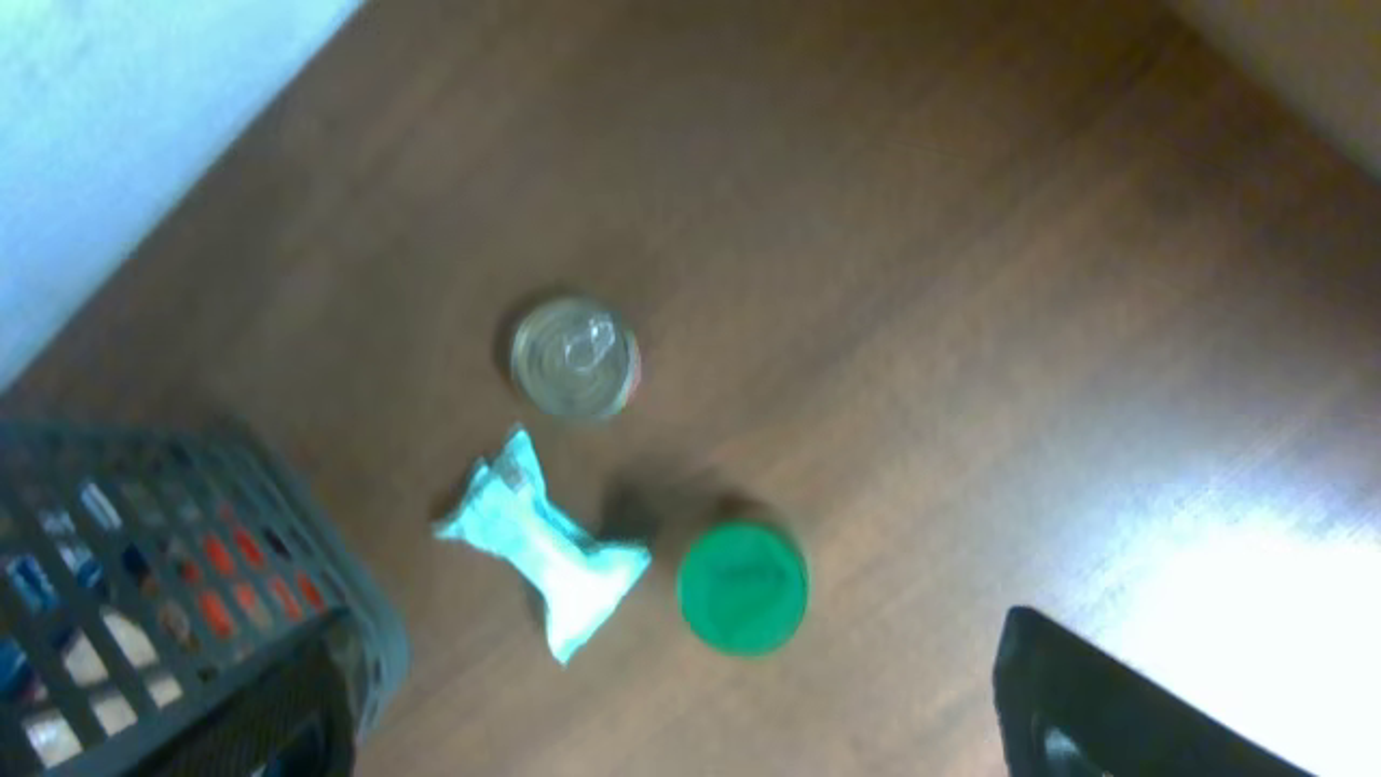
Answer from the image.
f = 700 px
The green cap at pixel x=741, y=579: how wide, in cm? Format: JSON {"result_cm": 6.5}
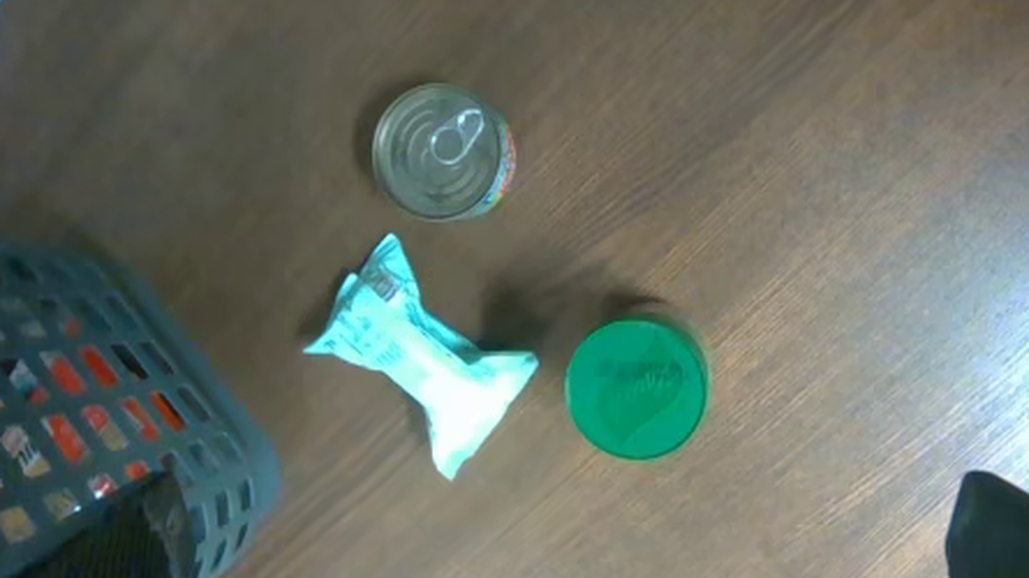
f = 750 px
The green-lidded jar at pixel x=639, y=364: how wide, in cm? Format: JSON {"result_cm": 6.5}
